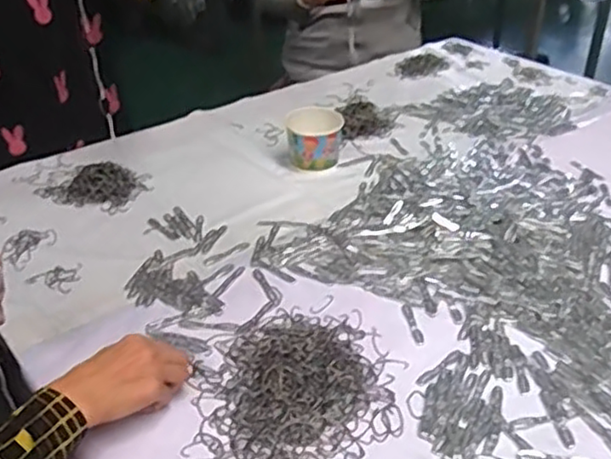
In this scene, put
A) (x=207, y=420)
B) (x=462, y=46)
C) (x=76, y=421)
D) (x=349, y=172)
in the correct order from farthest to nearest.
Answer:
(x=462, y=46) > (x=349, y=172) > (x=207, y=420) > (x=76, y=421)

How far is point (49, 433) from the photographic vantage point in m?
0.538

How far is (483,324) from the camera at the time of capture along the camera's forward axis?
75.0 cm

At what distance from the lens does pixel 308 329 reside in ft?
2.436

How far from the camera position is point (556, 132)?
117.4 cm

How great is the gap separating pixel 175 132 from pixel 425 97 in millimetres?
489

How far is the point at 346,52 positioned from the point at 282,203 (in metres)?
0.708

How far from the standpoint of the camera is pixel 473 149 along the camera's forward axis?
1131 mm

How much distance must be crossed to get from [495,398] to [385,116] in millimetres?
699

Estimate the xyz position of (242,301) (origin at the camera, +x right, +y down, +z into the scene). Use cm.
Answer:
(-7.4, 8.6, 79.3)

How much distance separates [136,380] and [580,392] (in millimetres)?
433

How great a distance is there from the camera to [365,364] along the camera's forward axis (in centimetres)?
69.8

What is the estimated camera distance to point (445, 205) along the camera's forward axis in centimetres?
92.0

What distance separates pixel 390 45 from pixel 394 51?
19 millimetres

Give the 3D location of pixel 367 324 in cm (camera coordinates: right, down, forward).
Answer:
(7.0, 10.8, 75.7)

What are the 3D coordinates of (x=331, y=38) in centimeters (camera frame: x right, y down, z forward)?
(6.2, -45.2, 161.6)

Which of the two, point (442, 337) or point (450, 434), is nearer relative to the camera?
point (450, 434)

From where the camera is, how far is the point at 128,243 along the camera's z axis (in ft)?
2.995

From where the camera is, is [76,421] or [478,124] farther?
[478,124]

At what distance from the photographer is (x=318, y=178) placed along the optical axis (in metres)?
1.058

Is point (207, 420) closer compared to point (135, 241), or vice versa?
point (207, 420)

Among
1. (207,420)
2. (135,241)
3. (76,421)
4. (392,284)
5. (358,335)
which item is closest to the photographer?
(76,421)

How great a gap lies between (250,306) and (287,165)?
370mm
